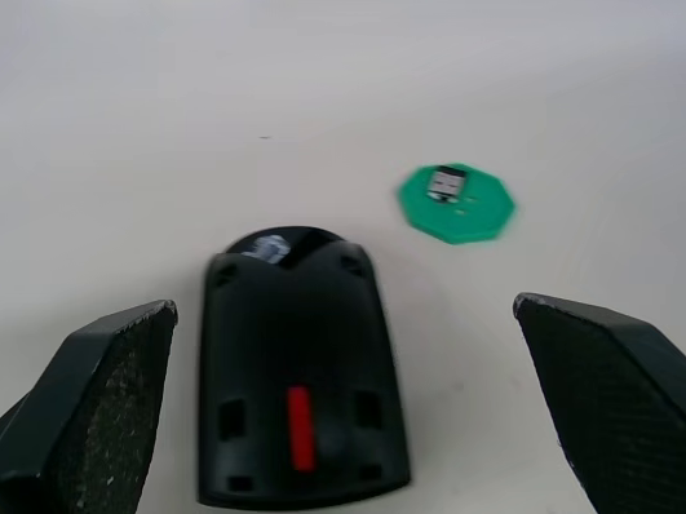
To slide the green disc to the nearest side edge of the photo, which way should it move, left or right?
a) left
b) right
b)
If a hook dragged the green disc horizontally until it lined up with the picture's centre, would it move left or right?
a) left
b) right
a)
